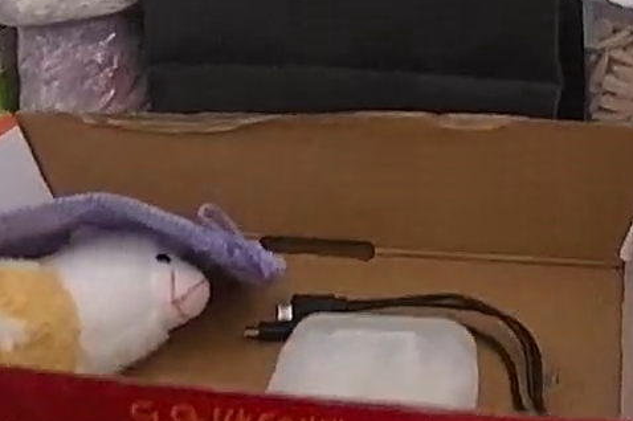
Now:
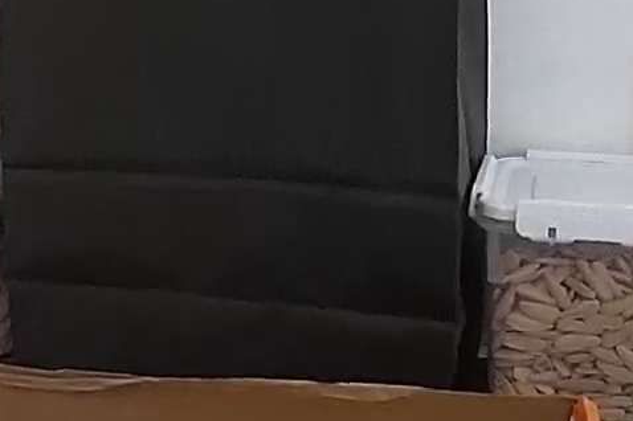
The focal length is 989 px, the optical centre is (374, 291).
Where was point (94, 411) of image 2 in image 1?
[231, 149]
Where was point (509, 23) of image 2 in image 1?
out of view
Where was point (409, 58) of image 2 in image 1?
out of view
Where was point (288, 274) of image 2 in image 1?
[404, 44]
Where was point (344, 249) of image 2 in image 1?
[455, 19]
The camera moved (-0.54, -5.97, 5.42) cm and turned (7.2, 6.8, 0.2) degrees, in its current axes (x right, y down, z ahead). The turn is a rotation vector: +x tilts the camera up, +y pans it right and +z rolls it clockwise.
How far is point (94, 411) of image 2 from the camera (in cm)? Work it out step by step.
In image 1: (231, 149)
Lens distortion: too large to triangulate
Depth by eye ≈ 40.6 cm
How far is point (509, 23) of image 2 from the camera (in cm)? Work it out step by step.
In image 1: out of view, so can't triangulate
Depth by eye ≈ 53.8 cm
